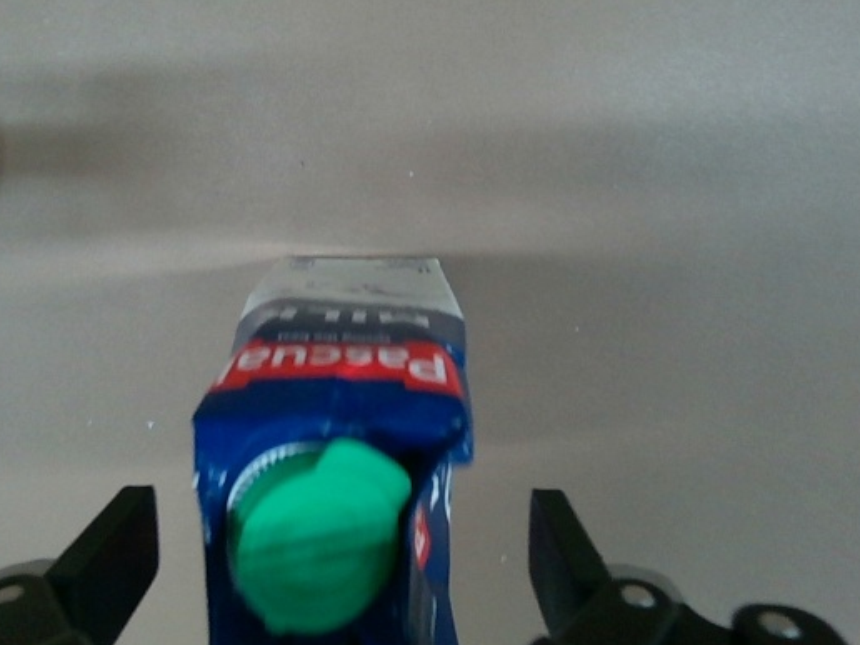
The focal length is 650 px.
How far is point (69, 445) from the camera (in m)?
0.321
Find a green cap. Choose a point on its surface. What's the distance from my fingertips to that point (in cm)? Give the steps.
Where the fingertips would meet: pixel (343, 528), depth ≈ 16.4 cm
Green cap: pixel (314, 527), depth ≈ 11.5 cm
Forward = object depth − fingertip depth = 11.5 − 16.4 = -4.9 cm
Right of the fingertips ≈ -0.2 cm
Down from the fingertips ≈ -1.9 cm
Distance = √(forward² + right² + down²) = √((-4.9)² + (-0.2)² + (-1.9)²) = 5.3 cm
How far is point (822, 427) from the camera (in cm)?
32.7
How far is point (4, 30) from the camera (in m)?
0.277
